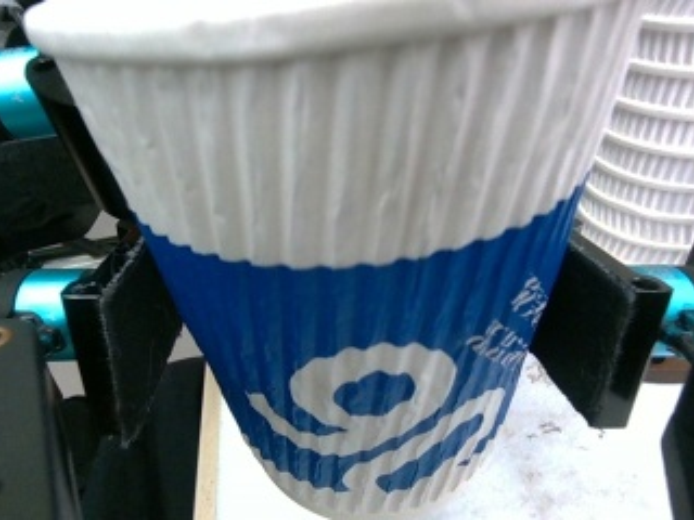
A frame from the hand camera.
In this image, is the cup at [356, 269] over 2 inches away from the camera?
yes
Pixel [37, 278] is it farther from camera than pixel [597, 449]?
no
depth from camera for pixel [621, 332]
3.1 inches
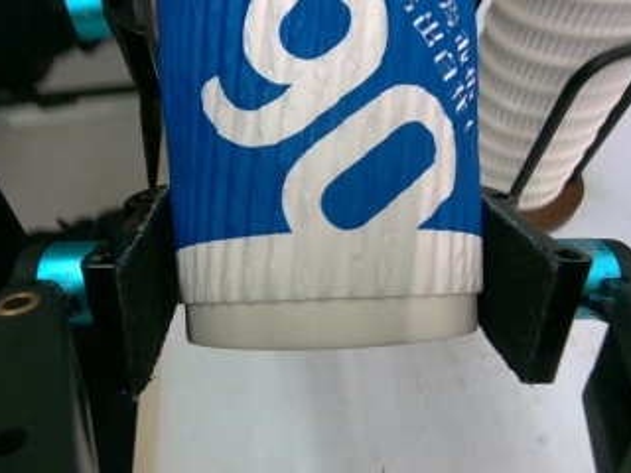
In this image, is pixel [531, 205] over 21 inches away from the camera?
no
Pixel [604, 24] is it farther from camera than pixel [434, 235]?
yes
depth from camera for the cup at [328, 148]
3.0 inches
